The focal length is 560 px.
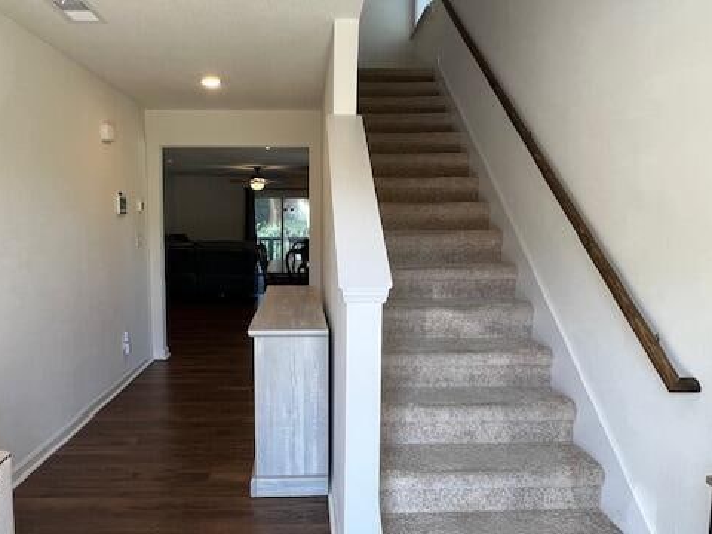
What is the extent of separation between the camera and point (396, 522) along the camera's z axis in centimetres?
220

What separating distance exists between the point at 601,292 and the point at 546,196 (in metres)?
0.67

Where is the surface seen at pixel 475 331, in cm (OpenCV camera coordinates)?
(63, 34, 300)

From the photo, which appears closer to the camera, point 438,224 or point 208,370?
point 438,224

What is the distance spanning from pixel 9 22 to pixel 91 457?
2.26m

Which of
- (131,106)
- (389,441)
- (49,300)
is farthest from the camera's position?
(131,106)

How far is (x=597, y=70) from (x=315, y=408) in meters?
1.90

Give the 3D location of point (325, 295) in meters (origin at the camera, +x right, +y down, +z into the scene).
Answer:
(-0.18, 0.17, 3.21)

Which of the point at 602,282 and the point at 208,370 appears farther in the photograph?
the point at 208,370

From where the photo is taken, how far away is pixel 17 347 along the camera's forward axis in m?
2.68

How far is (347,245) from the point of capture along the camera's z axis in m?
2.05

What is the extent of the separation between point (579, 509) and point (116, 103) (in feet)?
12.7

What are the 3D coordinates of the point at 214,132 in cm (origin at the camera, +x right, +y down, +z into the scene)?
(-126, -119, 491)

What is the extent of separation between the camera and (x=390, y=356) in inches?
107

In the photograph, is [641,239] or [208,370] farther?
[208,370]

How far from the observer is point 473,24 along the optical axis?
4.07 meters

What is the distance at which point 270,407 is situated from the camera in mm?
2605

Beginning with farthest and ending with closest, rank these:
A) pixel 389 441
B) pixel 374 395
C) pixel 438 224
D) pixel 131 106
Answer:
pixel 131 106
pixel 438 224
pixel 389 441
pixel 374 395

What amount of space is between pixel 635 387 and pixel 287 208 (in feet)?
38.5

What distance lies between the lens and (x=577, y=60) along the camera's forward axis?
2516 mm

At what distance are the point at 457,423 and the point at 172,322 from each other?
204 inches

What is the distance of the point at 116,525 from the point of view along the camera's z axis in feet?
7.75

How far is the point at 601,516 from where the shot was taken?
226cm
